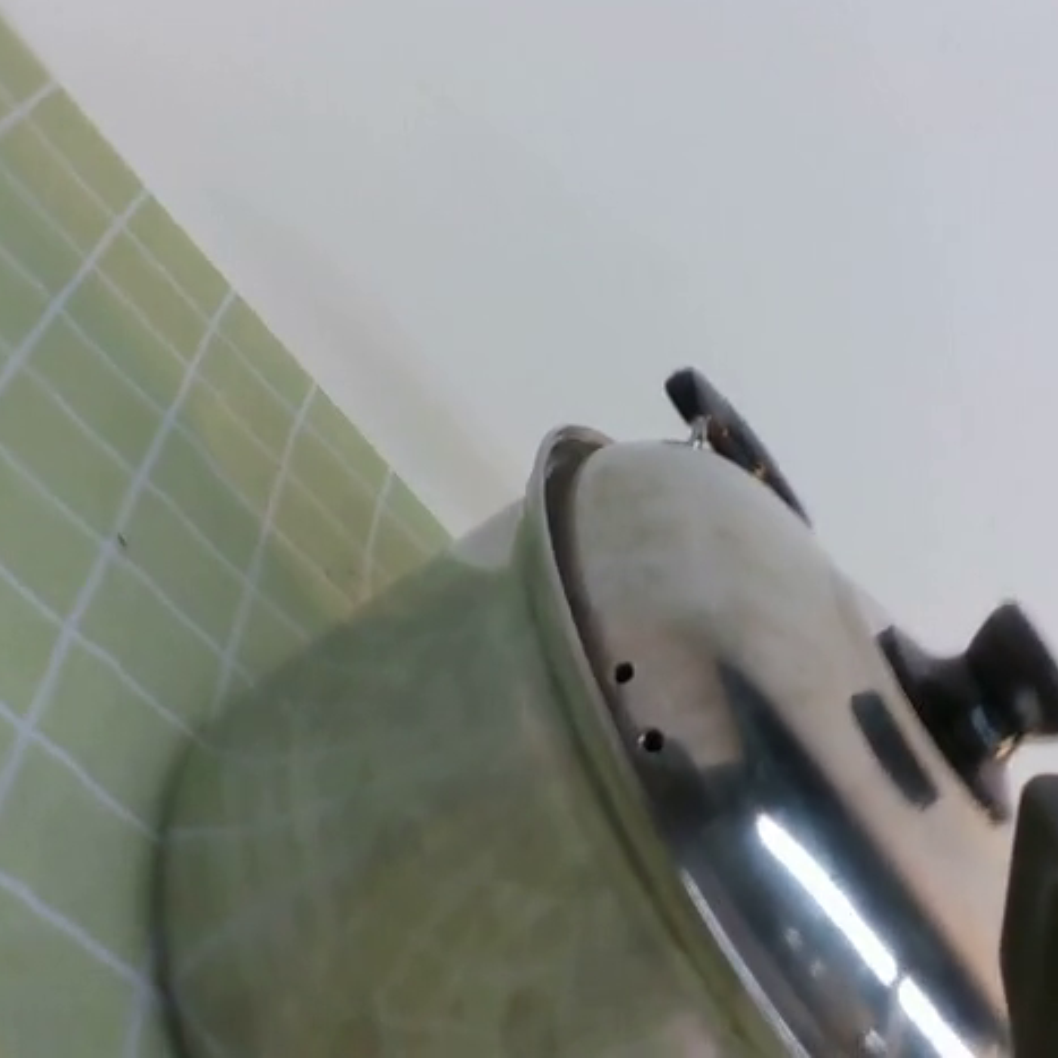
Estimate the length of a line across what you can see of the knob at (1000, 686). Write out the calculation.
Actual size ~ 3.5 cm
Endpoints: (932, 733), (1050, 654)
Size in the image = sqrt((1050 - 932)**2 + (733 - 654)**2) = 142 px
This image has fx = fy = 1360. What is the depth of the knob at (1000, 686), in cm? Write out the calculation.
Distance = focal length * actual size / size in the image = 1360 * 3.5 / 142 = 33.5 cm
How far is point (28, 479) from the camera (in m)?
0.381
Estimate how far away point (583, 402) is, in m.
0.598
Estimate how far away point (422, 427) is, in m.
0.606
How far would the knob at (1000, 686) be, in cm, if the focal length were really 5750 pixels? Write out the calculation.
Distance = focal length * actual size / size in the image = 5750 * 3.5 / 142 = 141.7 cm
